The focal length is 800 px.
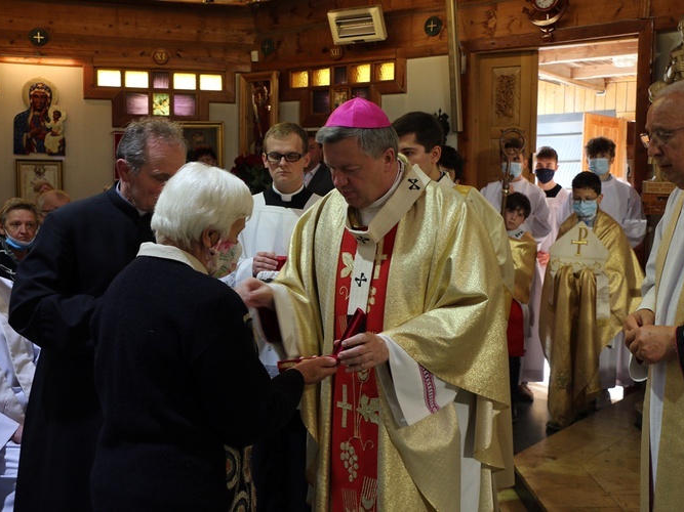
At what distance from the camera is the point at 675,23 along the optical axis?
7.09 meters

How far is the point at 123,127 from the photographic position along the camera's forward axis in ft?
31.4

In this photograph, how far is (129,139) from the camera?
8.68 feet

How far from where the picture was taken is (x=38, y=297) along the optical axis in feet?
8.18

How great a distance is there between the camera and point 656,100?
8.60 feet

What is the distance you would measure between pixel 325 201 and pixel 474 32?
583 centimetres

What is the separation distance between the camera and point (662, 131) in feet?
8.41

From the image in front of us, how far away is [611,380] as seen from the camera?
6566 mm

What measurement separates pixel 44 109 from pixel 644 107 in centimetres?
648

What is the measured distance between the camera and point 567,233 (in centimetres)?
606

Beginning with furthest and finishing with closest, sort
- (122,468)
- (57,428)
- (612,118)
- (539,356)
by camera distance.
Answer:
(612,118) > (539,356) > (57,428) > (122,468)

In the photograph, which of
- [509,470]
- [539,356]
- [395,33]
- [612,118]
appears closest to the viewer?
[509,470]

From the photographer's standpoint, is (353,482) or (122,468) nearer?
(122,468)

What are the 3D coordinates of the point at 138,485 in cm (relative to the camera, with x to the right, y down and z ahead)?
(-48, 54, 188)

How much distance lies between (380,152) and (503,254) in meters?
1.33

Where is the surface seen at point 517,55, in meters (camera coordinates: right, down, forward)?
(1.79, -2.04, 8.16)

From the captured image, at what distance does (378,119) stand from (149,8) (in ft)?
25.2

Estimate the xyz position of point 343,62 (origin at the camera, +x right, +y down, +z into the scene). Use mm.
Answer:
(12, -2206, 9133)

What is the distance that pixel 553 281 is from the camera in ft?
20.1

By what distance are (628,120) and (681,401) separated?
36.6 feet

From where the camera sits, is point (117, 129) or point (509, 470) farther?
point (117, 129)

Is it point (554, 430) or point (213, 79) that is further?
point (213, 79)

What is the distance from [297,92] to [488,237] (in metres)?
7.07
